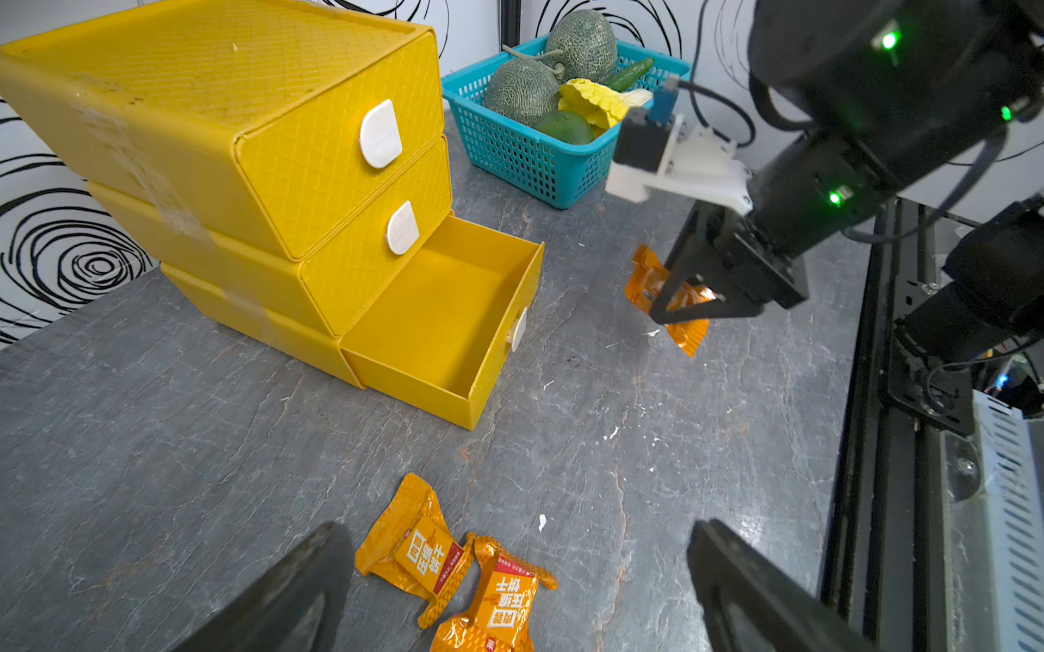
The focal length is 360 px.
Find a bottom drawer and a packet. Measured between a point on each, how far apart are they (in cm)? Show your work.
Bottom drawer: pixel (426, 347), depth ≈ 37.2 cm
Packet: pixel (411, 551), depth ≈ 25.7 cm
Difference across the image ≈ 13.1 cm
Depth difference = 37.2 - 25.7 = 11.5 cm
Straight-line distance = √(difference across the image² + depth difference²) = √(13.1² + 11.5²) = 17.4 cm
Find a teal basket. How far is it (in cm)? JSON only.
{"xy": [552, 168], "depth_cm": 46.2}
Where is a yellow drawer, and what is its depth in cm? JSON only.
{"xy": [204, 105], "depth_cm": 19.4}
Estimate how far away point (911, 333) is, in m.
0.387
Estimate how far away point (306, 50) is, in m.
0.246
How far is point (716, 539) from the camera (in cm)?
8.5
